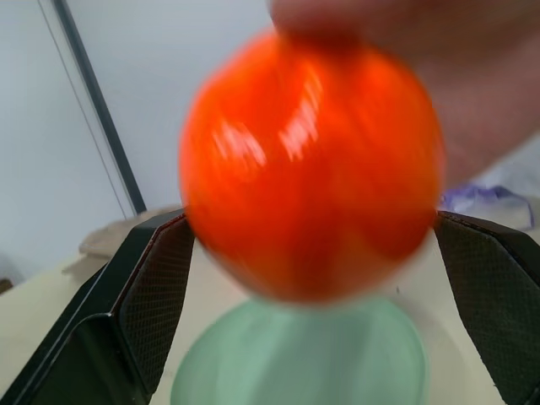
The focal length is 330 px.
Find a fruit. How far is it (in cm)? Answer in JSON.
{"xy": [312, 143], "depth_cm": 6.8}
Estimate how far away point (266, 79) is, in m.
0.08
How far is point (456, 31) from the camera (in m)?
0.09
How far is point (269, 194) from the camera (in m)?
0.07
